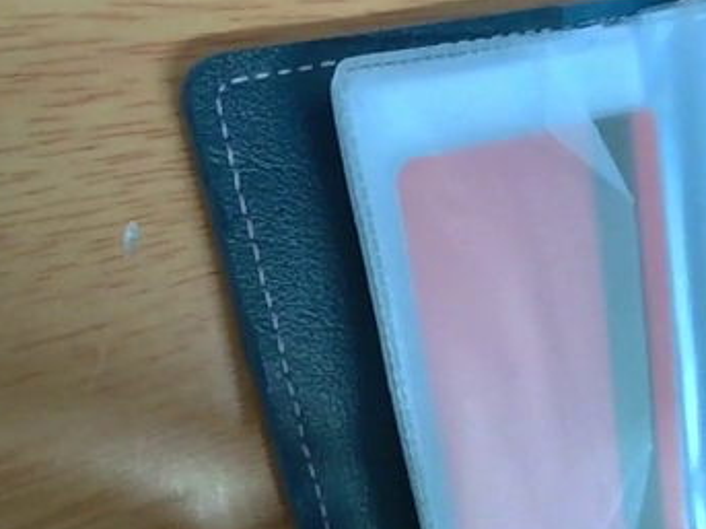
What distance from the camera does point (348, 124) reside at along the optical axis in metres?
0.10

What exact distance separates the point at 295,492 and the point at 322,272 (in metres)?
0.03

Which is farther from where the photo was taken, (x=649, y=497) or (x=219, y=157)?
(x=649, y=497)

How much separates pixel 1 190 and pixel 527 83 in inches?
2.72

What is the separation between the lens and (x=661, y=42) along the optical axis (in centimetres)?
12.9

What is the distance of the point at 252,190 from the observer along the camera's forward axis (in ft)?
0.32

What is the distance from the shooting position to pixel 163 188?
97 mm

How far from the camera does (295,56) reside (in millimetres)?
101

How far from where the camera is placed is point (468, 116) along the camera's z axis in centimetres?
10.8

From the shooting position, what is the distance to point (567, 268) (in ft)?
0.39

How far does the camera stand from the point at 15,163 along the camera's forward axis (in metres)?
0.09

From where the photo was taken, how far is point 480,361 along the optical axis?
0.366 feet

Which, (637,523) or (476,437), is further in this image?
(637,523)

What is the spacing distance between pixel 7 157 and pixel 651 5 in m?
0.10

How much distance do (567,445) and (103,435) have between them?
2.71 inches

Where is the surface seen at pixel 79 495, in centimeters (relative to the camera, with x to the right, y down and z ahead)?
(-3.2, 2.7, 9.3)

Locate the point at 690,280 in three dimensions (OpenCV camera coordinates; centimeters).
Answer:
(5.7, 0.3, 13.3)

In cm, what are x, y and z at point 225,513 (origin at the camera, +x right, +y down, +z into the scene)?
(-1.6, 3.2, 10.3)

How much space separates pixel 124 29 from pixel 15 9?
1.1cm

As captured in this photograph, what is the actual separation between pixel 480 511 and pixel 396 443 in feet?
0.05

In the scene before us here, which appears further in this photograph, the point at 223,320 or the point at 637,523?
the point at 637,523
